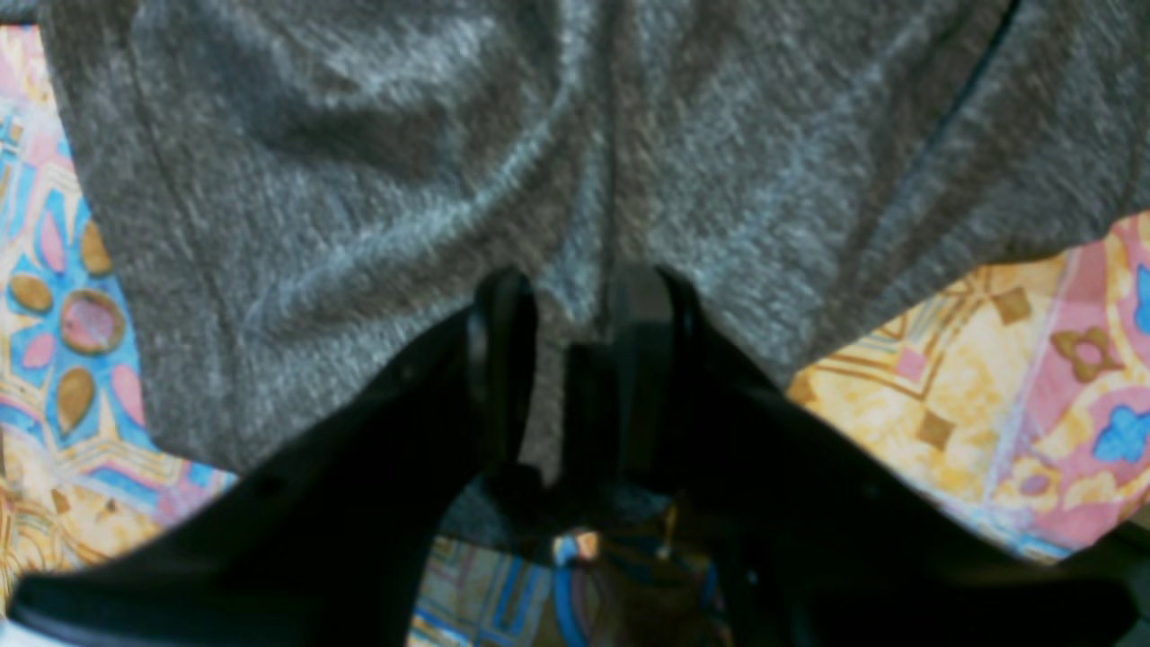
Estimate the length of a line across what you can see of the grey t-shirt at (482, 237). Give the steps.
Real size: about 24.2 cm
Endpoints: (106, 237), (1095, 237)
Apparent size = 1095 - 106 = 989 px
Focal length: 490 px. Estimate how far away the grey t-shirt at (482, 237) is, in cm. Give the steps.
Depth = focal length * real size / apparent size = 490 * 24.2 / 989 = 12.0 cm
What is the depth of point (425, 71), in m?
0.108
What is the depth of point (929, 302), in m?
0.118
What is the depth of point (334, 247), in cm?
12.6
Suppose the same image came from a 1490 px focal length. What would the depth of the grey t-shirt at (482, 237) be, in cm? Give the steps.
Depth = focal length * real size / apparent size = 1490 * 24.2 / 989 = 36.5 cm
